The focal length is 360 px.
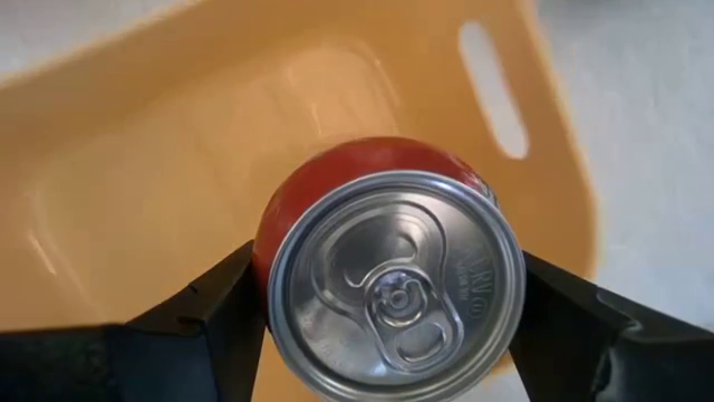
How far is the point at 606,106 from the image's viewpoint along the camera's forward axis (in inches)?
10.64

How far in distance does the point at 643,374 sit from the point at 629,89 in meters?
0.289

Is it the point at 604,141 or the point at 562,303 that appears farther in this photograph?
the point at 604,141

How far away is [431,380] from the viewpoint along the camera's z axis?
8.5 cm

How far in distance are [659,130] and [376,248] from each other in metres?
0.311

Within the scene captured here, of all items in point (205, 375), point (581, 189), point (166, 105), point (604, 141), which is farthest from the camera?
point (604, 141)

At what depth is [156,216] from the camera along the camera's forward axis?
237 millimetres

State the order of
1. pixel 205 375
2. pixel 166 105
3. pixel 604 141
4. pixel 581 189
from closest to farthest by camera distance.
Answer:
1. pixel 205 375
2. pixel 581 189
3. pixel 166 105
4. pixel 604 141

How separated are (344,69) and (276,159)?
0.075 metres

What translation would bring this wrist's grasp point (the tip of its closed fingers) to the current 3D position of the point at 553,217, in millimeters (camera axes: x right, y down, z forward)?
(72, -13, 43)

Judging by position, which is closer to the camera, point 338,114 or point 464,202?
point 464,202

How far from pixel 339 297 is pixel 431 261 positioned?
0.022 m

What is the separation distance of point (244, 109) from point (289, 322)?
19.1cm

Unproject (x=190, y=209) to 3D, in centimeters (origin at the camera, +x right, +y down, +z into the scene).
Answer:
(-11.0, 0.4, 23.9)

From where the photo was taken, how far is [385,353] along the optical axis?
3.24 inches

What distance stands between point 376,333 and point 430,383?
1.9 cm

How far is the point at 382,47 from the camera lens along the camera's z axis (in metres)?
0.227

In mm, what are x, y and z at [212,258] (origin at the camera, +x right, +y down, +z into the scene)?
(-97, 37, 243)

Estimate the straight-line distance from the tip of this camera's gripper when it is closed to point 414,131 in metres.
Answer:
0.148

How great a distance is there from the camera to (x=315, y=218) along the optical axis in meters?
0.075

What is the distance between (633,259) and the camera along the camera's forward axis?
28.6 cm

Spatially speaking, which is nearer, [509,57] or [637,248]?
[509,57]

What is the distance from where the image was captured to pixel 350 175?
0.249ft

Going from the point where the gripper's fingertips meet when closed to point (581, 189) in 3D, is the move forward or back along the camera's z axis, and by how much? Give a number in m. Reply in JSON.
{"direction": "forward", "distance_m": 0.032}

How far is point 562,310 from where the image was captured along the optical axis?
0.076m

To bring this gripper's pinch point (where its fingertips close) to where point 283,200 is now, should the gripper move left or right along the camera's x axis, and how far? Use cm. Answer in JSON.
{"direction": "left", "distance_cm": 2.8}

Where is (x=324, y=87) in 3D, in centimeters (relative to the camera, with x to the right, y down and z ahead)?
(-2.2, -7.7, 24.2)
